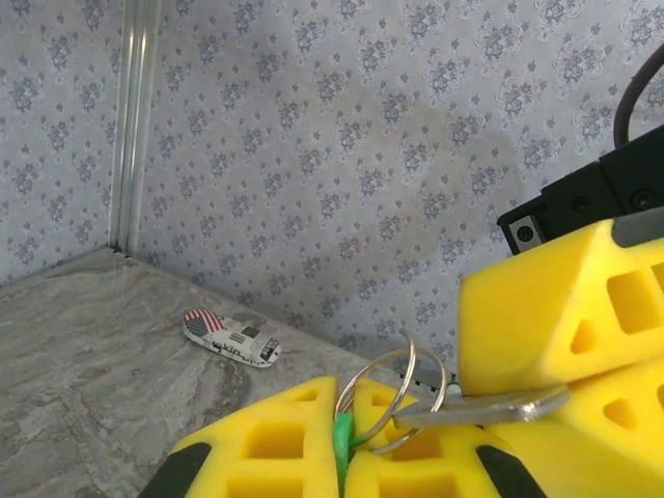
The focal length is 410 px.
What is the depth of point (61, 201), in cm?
72.0
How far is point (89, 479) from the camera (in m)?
0.421
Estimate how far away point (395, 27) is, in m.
0.625
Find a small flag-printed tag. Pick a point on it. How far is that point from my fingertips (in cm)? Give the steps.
Where the fingertips would meet: at (342, 402), depth ~ 9.3 cm
Small flag-printed tag: at (224, 336), depth ~ 63.3 cm
Forward = object depth - fingertip depth = 63.3 - 9.3 = 54.0 cm
Right of the fingertips ~ -17.6 cm
Down from the fingertips ~ 10.0 cm
Distance = sqrt(forward**2 + right**2 + down**2) = sqrt(54.0**2 + (-17.6)**2 + 10.0**2) = 57.7 cm
